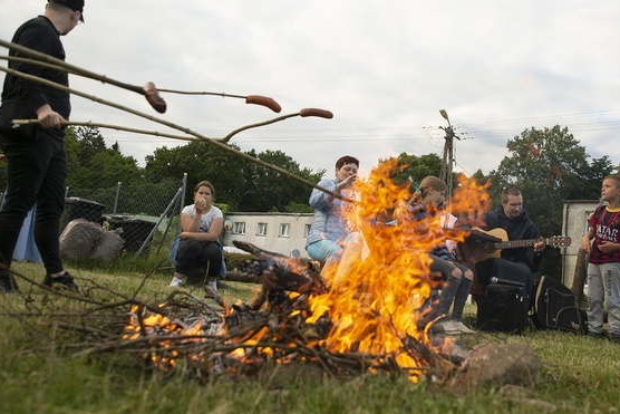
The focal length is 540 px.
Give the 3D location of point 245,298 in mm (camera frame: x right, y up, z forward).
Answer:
(-905, -1302, 7888)

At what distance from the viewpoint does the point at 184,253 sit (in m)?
8.67

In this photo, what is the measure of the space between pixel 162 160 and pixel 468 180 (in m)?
64.4

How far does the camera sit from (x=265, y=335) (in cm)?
286

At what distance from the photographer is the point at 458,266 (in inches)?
284

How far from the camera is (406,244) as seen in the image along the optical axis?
4034 millimetres

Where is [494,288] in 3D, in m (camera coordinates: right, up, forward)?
(2.59, -1.14, 7.45)

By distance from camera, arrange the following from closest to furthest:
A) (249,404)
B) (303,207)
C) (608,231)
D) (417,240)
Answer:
(249,404) → (417,240) → (608,231) → (303,207)

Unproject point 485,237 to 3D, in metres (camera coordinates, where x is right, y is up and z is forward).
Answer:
(2.69, -0.46, 8.11)

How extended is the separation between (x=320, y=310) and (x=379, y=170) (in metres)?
1.59

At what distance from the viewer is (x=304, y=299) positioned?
10.5 ft

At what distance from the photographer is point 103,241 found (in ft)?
34.1

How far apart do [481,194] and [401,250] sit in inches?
148

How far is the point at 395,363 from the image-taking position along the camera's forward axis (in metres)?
2.80

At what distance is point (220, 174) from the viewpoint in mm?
67539

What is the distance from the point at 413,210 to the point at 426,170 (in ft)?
160

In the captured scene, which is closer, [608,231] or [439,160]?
[608,231]

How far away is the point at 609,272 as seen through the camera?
6.64m

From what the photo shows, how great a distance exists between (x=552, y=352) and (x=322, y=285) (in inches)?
110

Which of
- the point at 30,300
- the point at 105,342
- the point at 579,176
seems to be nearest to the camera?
the point at 105,342

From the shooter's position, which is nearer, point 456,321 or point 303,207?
point 456,321

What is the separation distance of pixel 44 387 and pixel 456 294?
19.6ft
